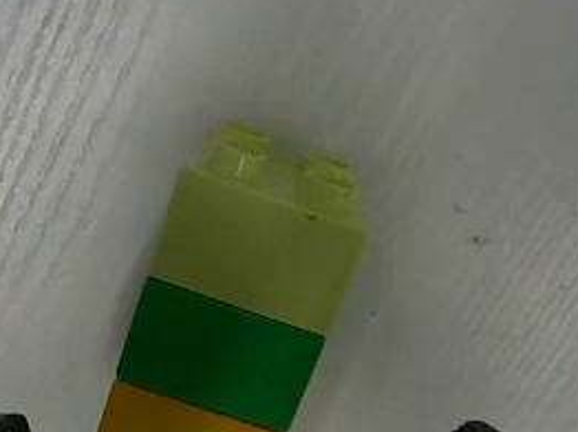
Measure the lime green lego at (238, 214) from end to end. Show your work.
Actual size ~ 3.1 cm
Edge pixels: (173, 192), (358, 257)
Apparent size = sqrt((358 - 173)**2 + (257 - 192)**2) = 196 px
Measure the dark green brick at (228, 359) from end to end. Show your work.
Actual size ~ 3.1 cm
Edge pixels: (130, 327), (306, 385)
Apparent size = sqrt((306 - 130)**2 + (385 - 327)**2) = 185 px
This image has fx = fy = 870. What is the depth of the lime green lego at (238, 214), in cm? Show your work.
Distance from the camera = focal length * actual size / apparent size = 870 * 3.1 / 196 = 13.8 cm
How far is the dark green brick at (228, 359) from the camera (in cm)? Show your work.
Distance from the camera = focal length * actual size / apparent size = 870 * 3.1 / 185 = 14.6 cm
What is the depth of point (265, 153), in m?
0.152
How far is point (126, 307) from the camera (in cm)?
17.5
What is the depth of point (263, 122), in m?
0.160
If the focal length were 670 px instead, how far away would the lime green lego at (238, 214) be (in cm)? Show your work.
Distance from the camera = focal length * actual size / apparent size = 670 * 3.1 / 196 = 10.6 cm
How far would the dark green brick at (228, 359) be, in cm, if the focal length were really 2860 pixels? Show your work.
Distance from the camera = focal length * actual size / apparent size = 2860 * 3.1 / 185 = 47.9 cm
